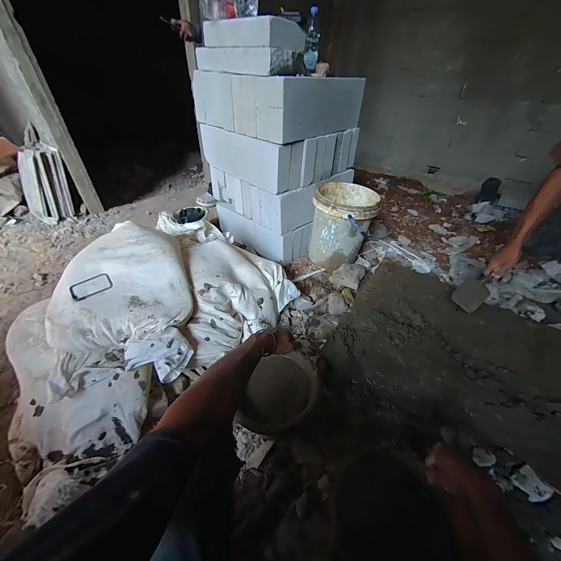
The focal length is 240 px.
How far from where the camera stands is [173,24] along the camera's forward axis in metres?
1.340

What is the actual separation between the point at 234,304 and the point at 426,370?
2.158 ft

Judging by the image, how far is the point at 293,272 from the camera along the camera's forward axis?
1.251m

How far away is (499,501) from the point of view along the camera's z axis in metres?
0.331

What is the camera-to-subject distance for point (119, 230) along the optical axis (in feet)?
2.767

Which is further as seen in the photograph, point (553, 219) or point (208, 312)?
point (553, 219)

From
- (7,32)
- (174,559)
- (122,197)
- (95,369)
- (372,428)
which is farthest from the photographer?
(122,197)

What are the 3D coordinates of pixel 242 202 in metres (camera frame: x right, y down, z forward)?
(-0.204, -0.422, 1.283)

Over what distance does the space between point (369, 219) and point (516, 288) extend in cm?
87.8

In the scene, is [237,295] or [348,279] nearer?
[237,295]

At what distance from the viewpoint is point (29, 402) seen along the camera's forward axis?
24.69 inches

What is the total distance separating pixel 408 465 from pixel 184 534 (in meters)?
0.462

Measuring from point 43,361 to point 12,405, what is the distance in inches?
6.69

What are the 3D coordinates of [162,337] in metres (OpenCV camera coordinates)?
(-0.326, 0.156, 0.652)

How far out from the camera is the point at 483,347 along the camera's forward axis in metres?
0.875

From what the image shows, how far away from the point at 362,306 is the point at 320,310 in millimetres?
188

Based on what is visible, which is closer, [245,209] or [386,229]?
[245,209]

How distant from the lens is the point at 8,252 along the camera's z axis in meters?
1.310

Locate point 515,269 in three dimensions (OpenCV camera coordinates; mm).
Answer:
(1307, -58, 1314)

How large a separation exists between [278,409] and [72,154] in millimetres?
1848

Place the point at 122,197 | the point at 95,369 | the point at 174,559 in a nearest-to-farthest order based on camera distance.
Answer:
1. the point at 174,559
2. the point at 95,369
3. the point at 122,197

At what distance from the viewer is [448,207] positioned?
7.224 feet

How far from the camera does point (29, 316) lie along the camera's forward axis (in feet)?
2.284
